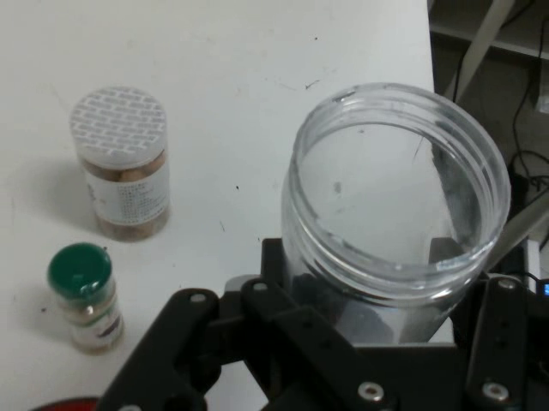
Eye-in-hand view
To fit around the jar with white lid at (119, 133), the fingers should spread 2.3 inches.
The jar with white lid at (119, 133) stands 4.7 inches high.
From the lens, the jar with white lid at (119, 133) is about 14.0 inches away.
